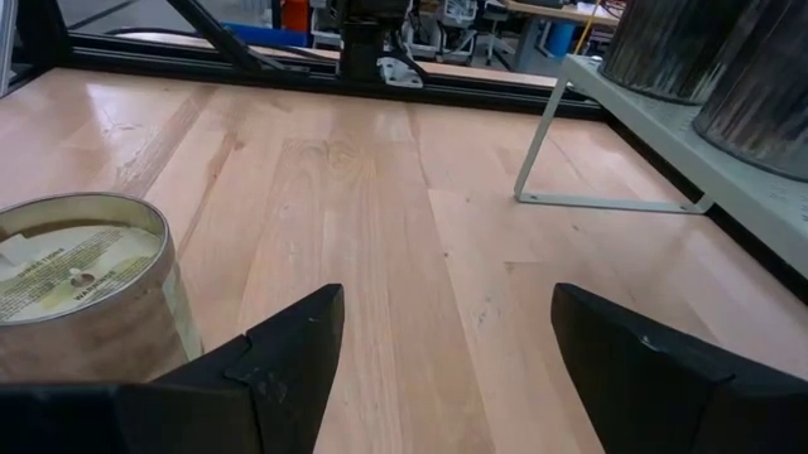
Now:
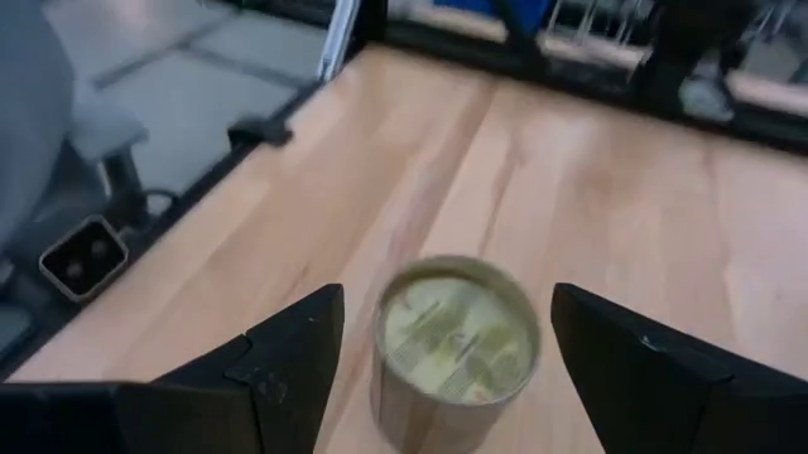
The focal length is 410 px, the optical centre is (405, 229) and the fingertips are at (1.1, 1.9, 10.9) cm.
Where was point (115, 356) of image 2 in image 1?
out of view
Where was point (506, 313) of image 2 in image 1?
[158, 243]
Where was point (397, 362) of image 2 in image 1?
out of view
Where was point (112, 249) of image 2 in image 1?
out of view
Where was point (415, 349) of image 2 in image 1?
[17, 298]
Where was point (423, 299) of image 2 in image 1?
[36, 252]
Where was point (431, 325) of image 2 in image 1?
[44, 273]
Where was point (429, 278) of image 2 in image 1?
[48, 231]
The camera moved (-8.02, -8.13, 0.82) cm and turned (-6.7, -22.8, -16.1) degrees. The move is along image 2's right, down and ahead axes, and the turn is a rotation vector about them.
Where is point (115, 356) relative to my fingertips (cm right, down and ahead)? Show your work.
Match in image 1: out of view, so can't triangulate
Depth: about 24.6 cm
Right of the camera: about -17.7 cm
Down from the camera: about 7.7 cm
Offset = (right, down, depth) - fingertips = (-17.7, 7.7, 24.6) - (1.1, 1.9, 10.9) = (-18.8, 5.8, 13.7) cm
Between the fingers? no
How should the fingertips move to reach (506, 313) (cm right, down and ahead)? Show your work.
Match in image 1: (158, 243)
Lens distortion: small
With the camera's turn undone = (158, 243) rotated by (6.7, 22.8, 16.1) degrees = (354, 157)
Shift in y = 157 - 313 = -156 px
Pixels from centre = 157 - 229 = -72 px
Depth = (focal length * move down - pixels from centre * move ahead) / shift = (410 * (-8.13) - (-72) * 0.82) / (-156) = (-3333.3 - (-59.04)) / (-156) = -3274.26 / (-156) = 21.0 cm
Right of the camera = (x - centre x) * depth / focal length = (506 - 405) * 21.0 / 410 = 5.2 cm
Down from the camera = (y - centre y) * depth / focal length = (313 - 229) * 21.0 / 410 = 4.3 cm
Offset = (right, down, depth) - fingertips = (5.2, 4.3, 21.0) - (1.1, 1.9, 10.9) = (4.1, 2.4, 10.1) cm
Between the fingers? no
